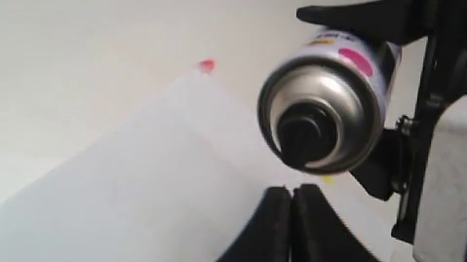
Distance from the claw tips to the spray can is estimated at 8.9 centimetres.
